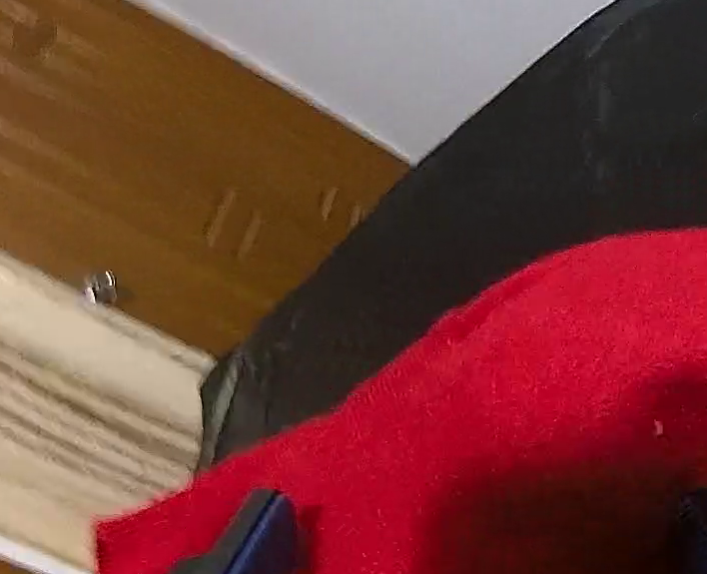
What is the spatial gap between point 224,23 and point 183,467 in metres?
1.232

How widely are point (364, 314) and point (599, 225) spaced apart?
0.612 feet

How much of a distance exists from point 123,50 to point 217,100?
1.049ft

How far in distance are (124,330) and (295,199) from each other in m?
0.683

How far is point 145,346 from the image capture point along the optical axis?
1.178 metres

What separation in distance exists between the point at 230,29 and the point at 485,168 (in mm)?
1584

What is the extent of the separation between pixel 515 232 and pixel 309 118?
1627mm

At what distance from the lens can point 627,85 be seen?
0.251m

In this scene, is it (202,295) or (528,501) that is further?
(202,295)

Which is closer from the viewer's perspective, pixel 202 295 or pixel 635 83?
pixel 635 83

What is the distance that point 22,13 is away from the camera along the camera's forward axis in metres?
1.426

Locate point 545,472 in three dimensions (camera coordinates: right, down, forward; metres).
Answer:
(0.036, 0.036, 0.111)

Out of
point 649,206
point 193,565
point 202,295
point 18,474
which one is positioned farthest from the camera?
point 202,295

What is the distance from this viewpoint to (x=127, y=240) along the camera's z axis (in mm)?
1396

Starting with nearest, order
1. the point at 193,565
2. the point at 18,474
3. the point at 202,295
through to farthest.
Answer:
1. the point at 193,565
2. the point at 18,474
3. the point at 202,295

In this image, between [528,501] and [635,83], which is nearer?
[528,501]

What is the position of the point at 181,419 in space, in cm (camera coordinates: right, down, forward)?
(-34.4, 25.1, 116.1)

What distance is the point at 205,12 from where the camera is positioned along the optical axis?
65.18 inches

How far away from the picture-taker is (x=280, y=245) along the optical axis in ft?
5.314

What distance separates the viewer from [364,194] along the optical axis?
72.39 inches

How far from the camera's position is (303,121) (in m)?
1.804

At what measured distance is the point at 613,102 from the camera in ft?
0.832

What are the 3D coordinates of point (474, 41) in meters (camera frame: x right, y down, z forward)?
(0.293, -0.645, 1.502)
